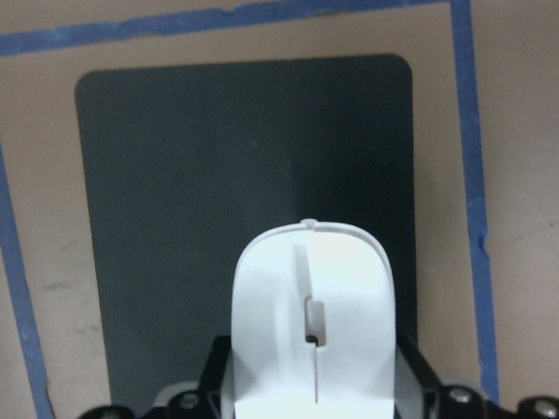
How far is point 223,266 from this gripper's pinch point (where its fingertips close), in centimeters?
7.1

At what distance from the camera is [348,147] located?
0.668 feet

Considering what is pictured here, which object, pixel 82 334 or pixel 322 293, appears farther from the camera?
pixel 82 334

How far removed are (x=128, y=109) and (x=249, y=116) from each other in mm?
59

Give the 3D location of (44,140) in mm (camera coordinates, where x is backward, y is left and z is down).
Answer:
(-200, 119, -33)

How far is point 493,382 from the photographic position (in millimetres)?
220

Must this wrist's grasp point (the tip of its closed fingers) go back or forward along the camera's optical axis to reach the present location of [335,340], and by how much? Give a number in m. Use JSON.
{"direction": "back", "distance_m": 0.024}

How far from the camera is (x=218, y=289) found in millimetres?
210

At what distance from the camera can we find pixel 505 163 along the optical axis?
0.679 feet

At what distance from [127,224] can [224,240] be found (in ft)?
0.163

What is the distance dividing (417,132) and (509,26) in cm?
6.9

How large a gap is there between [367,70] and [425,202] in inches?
2.87

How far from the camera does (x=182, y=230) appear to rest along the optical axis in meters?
0.206

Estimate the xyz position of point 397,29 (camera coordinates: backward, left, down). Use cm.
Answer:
(-19.8, -5.6, -8.7)

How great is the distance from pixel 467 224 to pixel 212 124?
0.461 ft

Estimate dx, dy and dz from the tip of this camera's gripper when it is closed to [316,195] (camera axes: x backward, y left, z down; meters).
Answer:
(-0.046, -0.005, -0.066)

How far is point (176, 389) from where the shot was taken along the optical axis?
0.675 ft

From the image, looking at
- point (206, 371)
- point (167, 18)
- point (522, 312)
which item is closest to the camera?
point (206, 371)

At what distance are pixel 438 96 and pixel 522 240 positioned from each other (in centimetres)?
8.8

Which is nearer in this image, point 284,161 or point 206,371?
point 206,371

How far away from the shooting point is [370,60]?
0.199m

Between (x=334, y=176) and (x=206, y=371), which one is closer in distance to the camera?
(x=206, y=371)

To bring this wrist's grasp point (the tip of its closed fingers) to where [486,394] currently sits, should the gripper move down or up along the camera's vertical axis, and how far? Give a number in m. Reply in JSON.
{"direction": "down", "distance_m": 0.043}

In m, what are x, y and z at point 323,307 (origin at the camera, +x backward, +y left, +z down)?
(-0.135, -0.013, 0.034)

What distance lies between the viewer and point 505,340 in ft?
0.713

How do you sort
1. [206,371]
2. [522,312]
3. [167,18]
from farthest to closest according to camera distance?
[522,312]
[167,18]
[206,371]

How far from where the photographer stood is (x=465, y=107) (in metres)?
0.203
